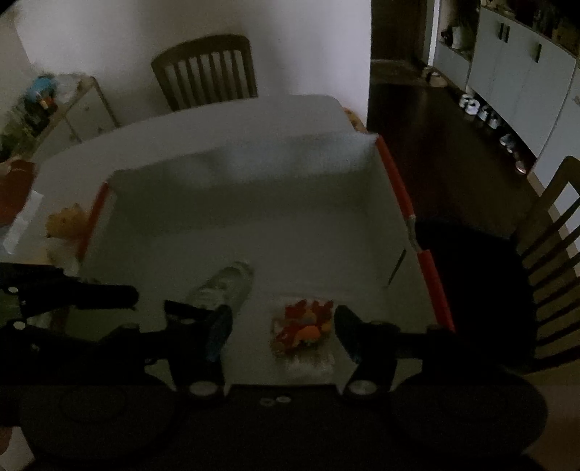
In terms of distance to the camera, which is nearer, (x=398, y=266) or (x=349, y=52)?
(x=398, y=266)

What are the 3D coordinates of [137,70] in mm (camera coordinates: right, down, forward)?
(-673, -790, 808)

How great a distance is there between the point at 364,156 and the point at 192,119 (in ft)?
1.34

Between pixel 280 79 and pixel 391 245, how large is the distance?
1.12 metres

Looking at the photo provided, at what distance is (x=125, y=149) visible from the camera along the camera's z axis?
45.4 cm

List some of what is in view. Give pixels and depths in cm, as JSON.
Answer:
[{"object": "white bench", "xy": [225, 123], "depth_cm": 44.7}, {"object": "yellow plush toy", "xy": [66, 220], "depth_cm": 29.0}]

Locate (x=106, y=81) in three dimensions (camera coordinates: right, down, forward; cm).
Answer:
(-83.6, -76.7, 78.8)

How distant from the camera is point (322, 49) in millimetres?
918

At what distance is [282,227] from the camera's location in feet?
1.00

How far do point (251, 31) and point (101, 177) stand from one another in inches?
34.22

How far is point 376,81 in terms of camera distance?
208.4 centimetres

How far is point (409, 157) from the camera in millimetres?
1501

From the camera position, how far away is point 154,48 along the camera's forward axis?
0.75 m

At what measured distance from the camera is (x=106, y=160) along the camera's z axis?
430 mm

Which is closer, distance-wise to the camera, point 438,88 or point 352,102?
point 352,102

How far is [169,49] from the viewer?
762 mm

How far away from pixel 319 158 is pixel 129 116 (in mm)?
1224

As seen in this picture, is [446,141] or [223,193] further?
[446,141]
